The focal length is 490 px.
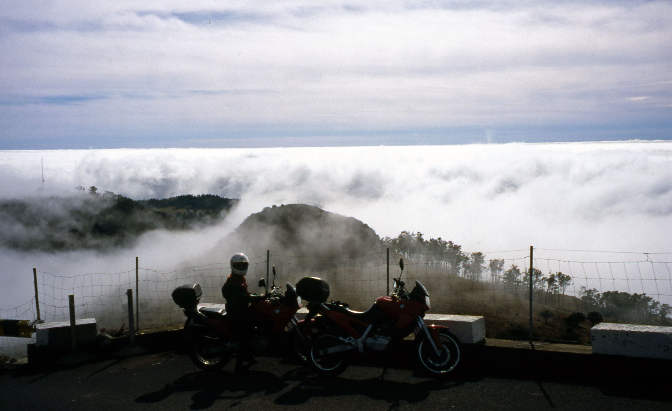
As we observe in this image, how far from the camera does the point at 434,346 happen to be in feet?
21.6

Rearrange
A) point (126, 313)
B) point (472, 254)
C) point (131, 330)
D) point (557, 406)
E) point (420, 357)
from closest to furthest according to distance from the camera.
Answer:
1. point (557, 406)
2. point (420, 357)
3. point (131, 330)
4. point (472, 254)
5. point (126, 313)

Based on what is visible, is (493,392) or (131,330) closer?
(493,392)

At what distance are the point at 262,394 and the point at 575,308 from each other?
80.5m

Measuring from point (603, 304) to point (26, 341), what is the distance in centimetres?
7947

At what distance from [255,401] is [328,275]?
2265 inches

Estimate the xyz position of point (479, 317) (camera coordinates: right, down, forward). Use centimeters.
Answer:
(224, 175, 756)

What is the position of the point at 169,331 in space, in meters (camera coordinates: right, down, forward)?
(-3.03, 2.29, 8.84)

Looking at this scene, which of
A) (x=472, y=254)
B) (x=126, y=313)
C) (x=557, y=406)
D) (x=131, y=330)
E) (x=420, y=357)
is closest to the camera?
(x=557, y=406)

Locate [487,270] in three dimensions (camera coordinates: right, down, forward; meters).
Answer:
(3.90, 1.69, 12.53)

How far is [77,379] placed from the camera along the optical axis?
7180 mm

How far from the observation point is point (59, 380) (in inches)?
283

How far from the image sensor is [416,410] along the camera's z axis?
221 inches

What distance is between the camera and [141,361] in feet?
26.5

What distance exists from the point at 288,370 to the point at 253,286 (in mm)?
51784

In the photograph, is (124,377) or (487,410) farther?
(124,377)

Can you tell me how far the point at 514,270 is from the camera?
803 inches

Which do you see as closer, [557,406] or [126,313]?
[557,406]

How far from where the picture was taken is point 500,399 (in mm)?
5867

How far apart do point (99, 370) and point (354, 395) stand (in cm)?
419

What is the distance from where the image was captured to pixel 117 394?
6.50m

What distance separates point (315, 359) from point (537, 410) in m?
2.95

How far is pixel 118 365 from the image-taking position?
784cm
